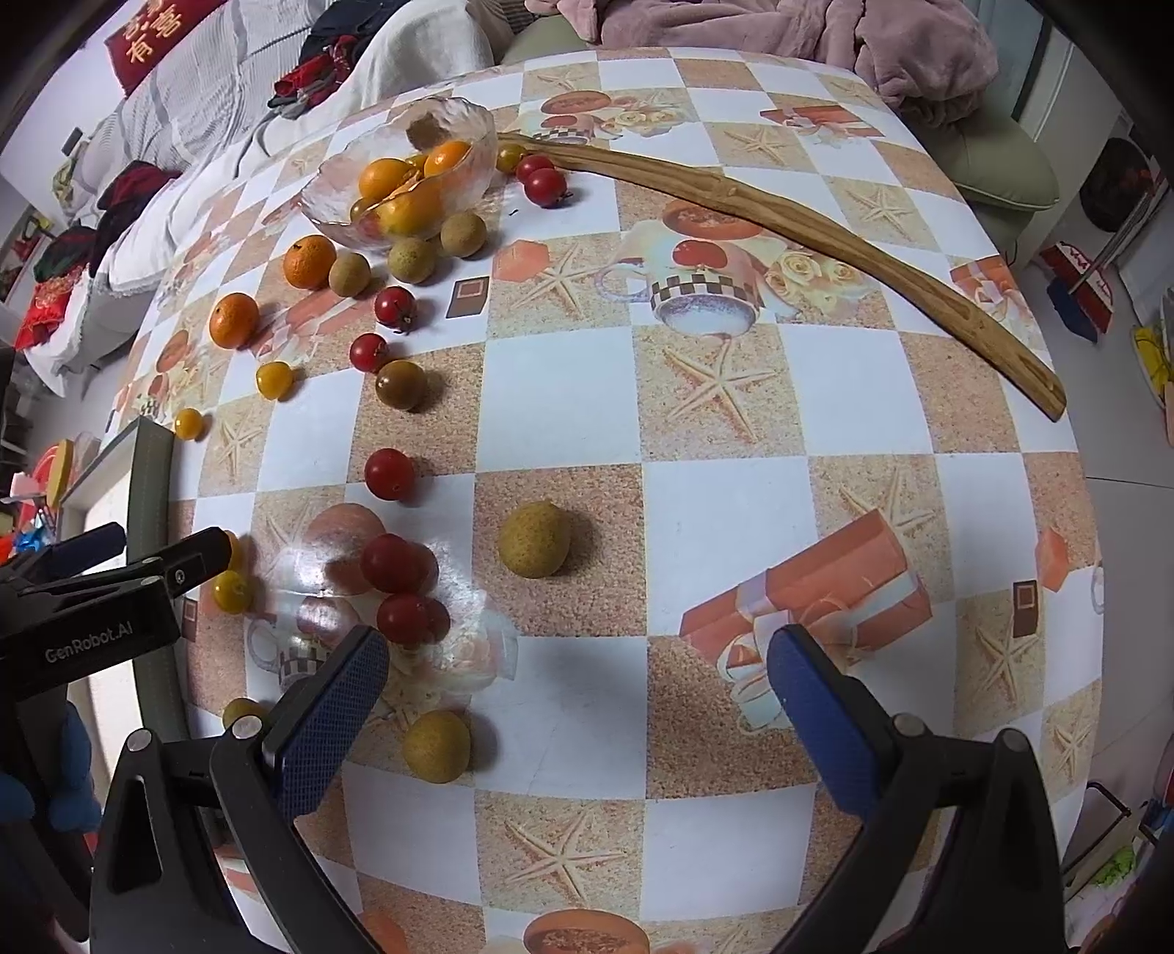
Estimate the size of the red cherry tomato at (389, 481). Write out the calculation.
Physical span ≈ 2.1 cm
Endpoints: (389, 448), (389, 500)
Span in the image = 500 - 448 = 52 px
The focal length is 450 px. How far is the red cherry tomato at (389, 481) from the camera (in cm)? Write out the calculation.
Distance = focal length · physical span / span in the image = 450 · 2.1 / 52 = 18.2 cm
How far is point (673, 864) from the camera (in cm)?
12.9
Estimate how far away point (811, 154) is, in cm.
20.3
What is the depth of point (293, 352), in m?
0.221
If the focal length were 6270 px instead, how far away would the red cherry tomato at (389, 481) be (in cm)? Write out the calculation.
Distance = focal length · physical span / span in the image = 6270 · 2.1 / 52 = 253.2 cm
